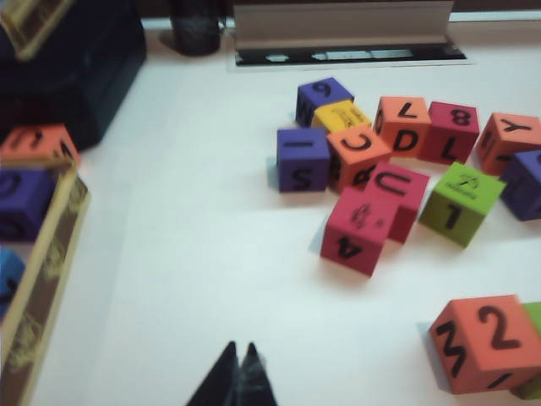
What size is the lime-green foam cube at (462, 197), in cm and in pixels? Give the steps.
Actual size: about 6.8 cm
Edge pixels: (441, 233), (479, 171)
Size in the image = sqrt((479 - 441)^2 + (233 - 171)^2) = 73 px
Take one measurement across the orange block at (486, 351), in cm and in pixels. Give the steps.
Actual size: about 6.4 cm
Edge pixels: (481, 298), (490, 390)
Size in the image = sqrt((490 - 481)^2 + (390 - 298)^2) = 92 px
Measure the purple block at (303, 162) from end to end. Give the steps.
Actual size: about 6.5 cm
Edge pixels: (303, 128), (303, 190)
Size in the image = 190 - 128 = 62 px
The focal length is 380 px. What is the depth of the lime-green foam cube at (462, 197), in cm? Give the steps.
Depth = focal length * actual size / size in the image = 380 * 6.8 / 73 = 35.4 cm
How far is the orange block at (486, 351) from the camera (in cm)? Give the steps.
Depth = focal length * actual size / size in the image = 380 * 6.4 / 92 = 26.4 cm
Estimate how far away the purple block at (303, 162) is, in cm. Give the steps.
Depth = focal length * actual size / size in the image = 380 * 6.5 / 62 = 39.8 cm
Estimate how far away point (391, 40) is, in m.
0.67
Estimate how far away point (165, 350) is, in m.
0.30
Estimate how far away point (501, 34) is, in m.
0.68
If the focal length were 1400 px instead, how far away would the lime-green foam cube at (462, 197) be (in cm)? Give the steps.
Depth = focal length * actual size / size in the image = 1400 * 6.8 / 73 = 130.4 cm
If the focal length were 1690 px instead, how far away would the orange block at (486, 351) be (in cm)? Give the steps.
Depth = focal length * actual size / size in the image = 1690 * 6.4 / 92 = 117.6 cm
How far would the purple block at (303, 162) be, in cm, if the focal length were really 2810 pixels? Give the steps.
Depth = focal length * actual size / size in the image = 2810 * 6.5 / 62 = 294.6 cm
